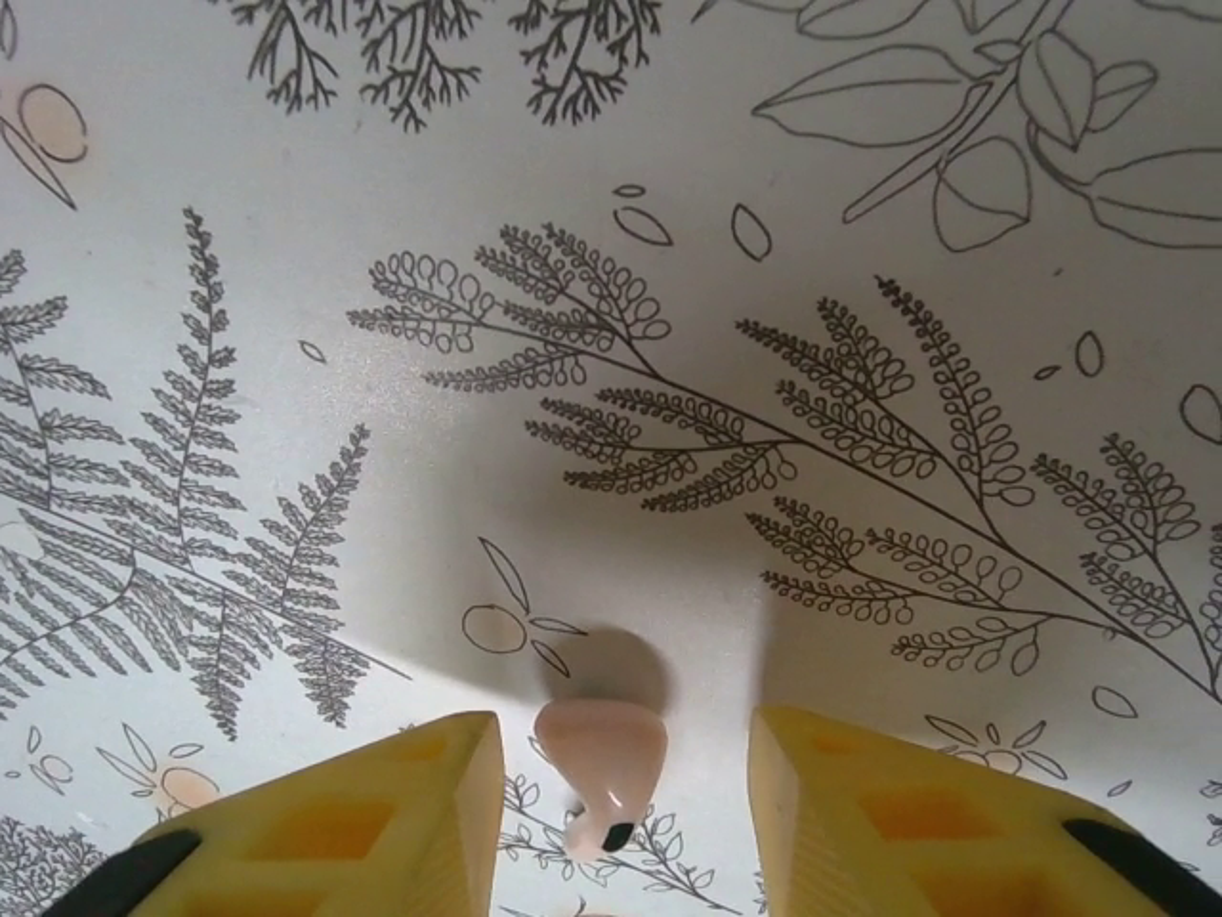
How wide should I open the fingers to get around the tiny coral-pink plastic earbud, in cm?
1.3 cm
